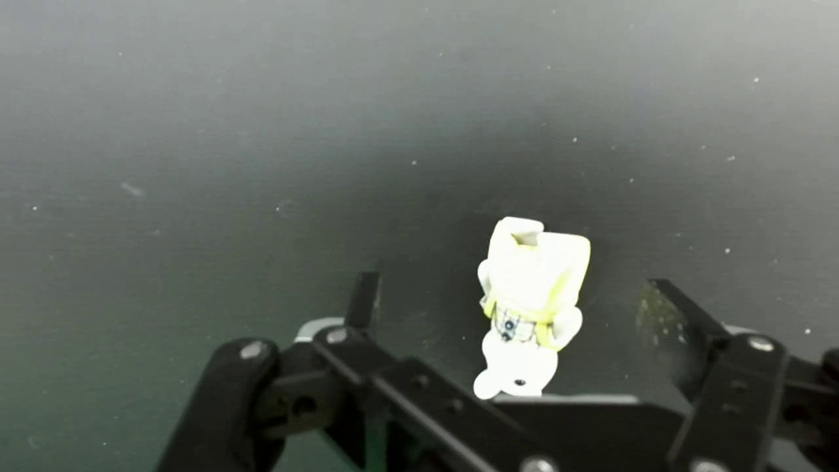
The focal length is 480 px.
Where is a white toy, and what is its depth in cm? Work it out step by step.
Pixel: (534, 282)
Opposite edges: (480, 305), (582, 318)
Size in the image = √((582 − 480)² + (318 − 305)²) = 103 px
True size ≈ 4.3 cm
Distance = focal length × true size / size in the image = 480 × 4.3 / 103 = 20.0 cm
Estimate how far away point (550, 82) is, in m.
0.186
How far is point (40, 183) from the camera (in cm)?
22.4
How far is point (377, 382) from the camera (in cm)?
9.1
